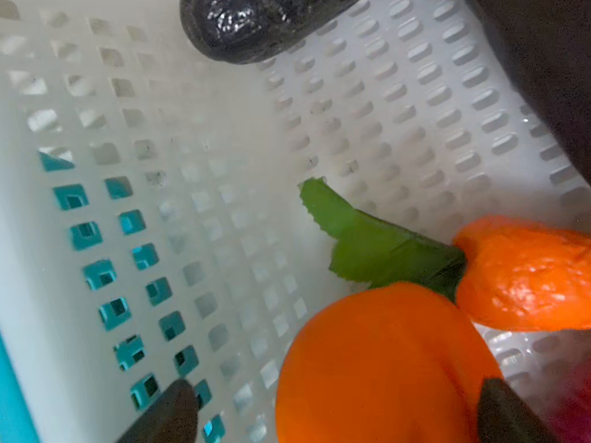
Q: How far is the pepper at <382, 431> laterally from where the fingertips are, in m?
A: 0.011 meters to the right
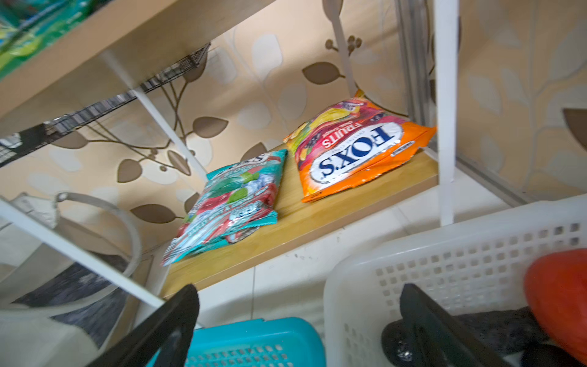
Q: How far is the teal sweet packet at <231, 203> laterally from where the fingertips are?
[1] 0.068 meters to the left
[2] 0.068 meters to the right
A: 1
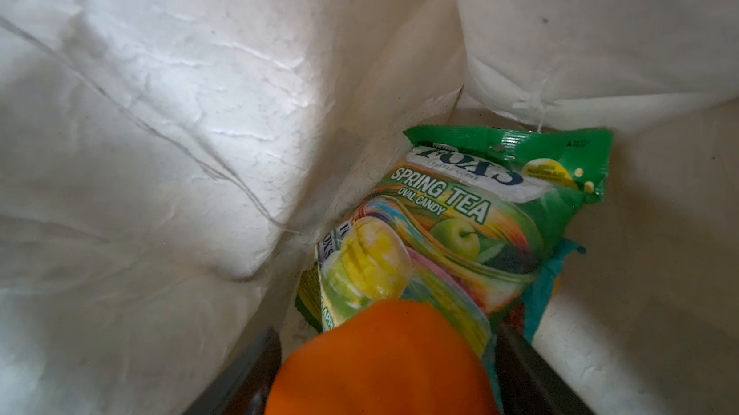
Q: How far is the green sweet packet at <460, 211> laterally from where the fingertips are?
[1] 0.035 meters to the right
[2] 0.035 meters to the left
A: 1
